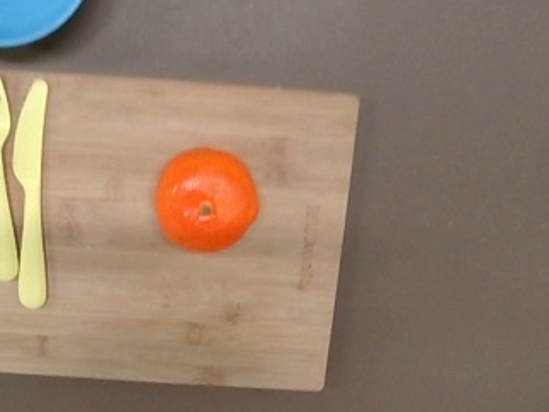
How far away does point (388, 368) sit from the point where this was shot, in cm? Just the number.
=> 56.2
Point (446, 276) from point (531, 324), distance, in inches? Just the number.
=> 3.4
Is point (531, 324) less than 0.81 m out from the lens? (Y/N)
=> Y.
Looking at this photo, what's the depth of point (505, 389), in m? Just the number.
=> 0.580
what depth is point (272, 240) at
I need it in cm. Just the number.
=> 51.5
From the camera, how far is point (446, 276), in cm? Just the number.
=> 55.5
